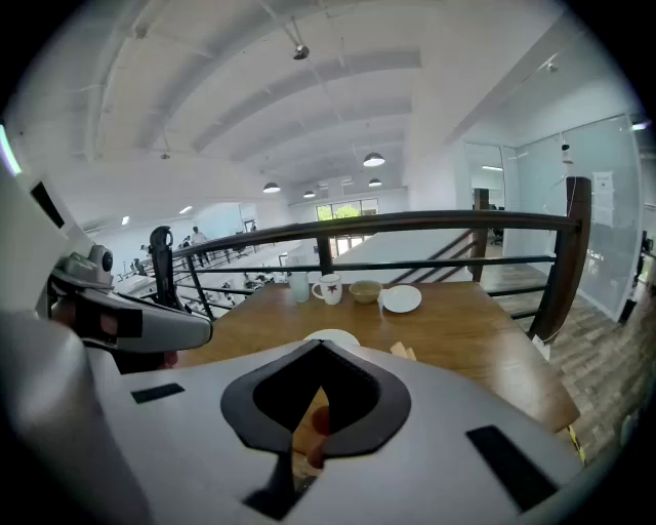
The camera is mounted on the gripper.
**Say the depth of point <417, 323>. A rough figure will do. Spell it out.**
Thirty-nine centimetres.

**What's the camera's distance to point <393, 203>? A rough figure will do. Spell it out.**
Four hundred ninety-eight centimetres.

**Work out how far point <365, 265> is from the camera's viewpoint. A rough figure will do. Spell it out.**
Seventy-three centimetres.

